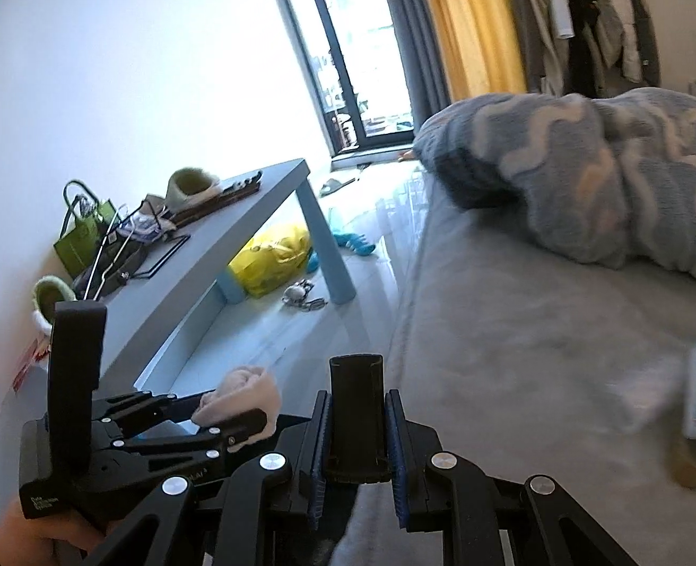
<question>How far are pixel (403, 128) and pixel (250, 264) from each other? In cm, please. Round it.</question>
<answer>162 cm</answer>
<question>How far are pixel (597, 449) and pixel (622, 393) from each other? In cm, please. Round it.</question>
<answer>5 cm</answer>
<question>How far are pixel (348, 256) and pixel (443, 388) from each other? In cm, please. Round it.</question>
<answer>106 cm</answer>
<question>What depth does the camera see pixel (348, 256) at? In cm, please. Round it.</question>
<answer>124 cm</answer>
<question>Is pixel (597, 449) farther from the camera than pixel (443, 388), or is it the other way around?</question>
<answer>Pixel (443, 388)</answer>
